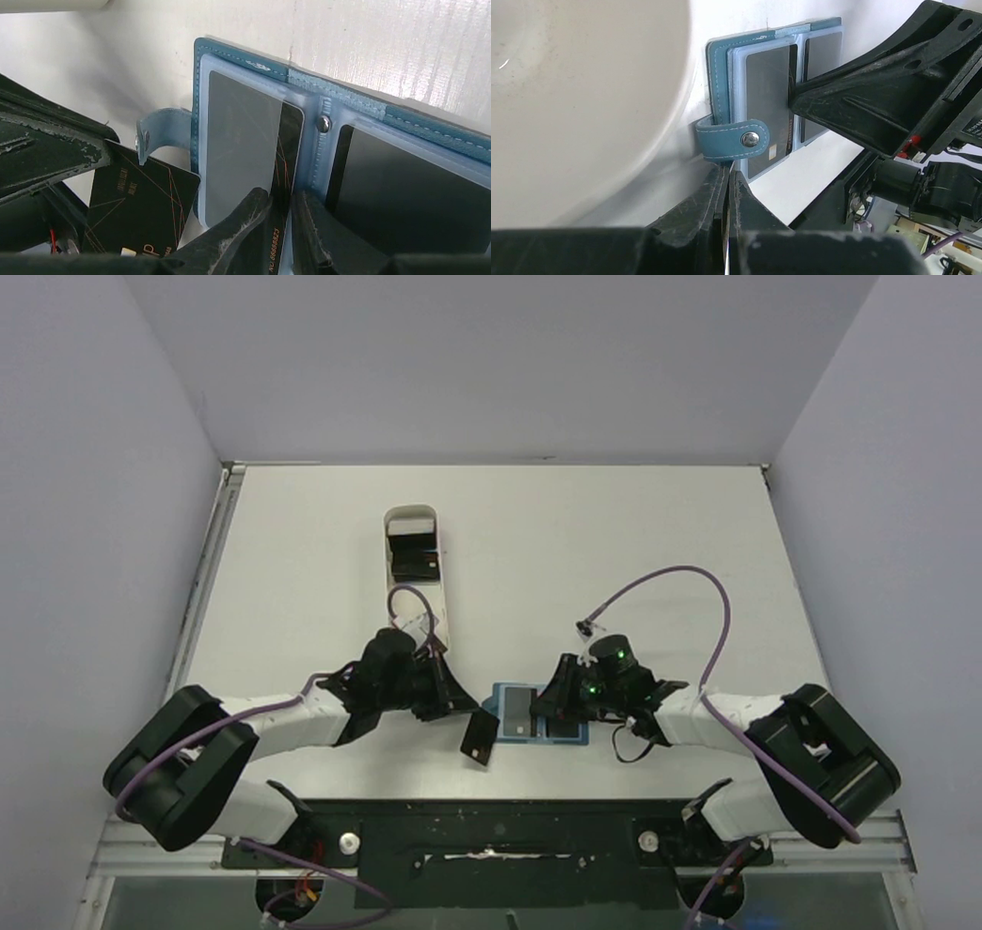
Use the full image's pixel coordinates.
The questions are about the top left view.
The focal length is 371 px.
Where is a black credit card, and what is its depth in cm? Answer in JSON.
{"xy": [289, 163], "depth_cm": 14.6}
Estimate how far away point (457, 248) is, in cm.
11.1
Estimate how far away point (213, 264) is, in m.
0.07
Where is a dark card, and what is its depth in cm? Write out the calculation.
Position in the image: (413, 192)
Opposite edges: (335, 174), (487, 244)
Size in the image = √((487 − 335)² + (244 − 174)²) = 167 px
Actual size ≈ 5.3 cm
Depth = focal length × actual size / size in the image = 371 × 5.3 / 167 = 11.8 cm
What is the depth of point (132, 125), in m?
0.25
